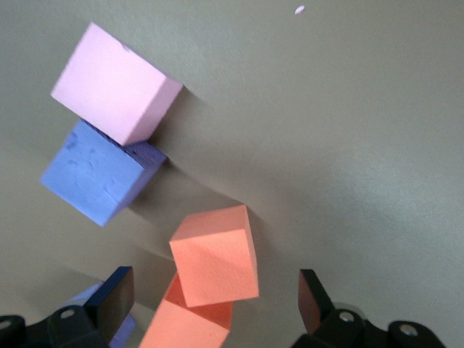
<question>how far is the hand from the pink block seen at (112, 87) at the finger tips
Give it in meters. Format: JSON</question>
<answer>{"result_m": 0.150}</answer>
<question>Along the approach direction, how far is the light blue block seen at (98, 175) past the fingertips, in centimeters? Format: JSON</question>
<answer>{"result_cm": 5.2}</answer>
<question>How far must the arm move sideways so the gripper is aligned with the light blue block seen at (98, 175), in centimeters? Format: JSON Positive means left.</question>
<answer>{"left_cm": 9.2}</answer>
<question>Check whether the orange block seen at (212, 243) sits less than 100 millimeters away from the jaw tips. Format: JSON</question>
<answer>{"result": true}</answer>
